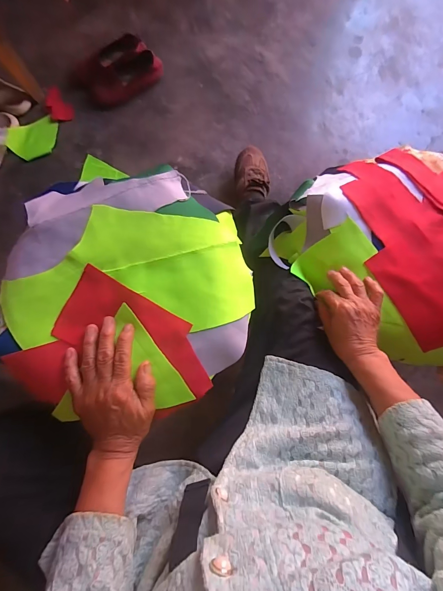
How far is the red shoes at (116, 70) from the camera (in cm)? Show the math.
Edge pixels: (86, 95), (152, 51)
Actual size ≈ 22.3 cm
Size in the image = sqrt((152 - 86)^2 + (95 - 51)^2) = 79 px
Focal length ≈ 310 px
Distance = focal length * actual size / size in the image = 310 * 22.3 / 79 = 87.5 cm
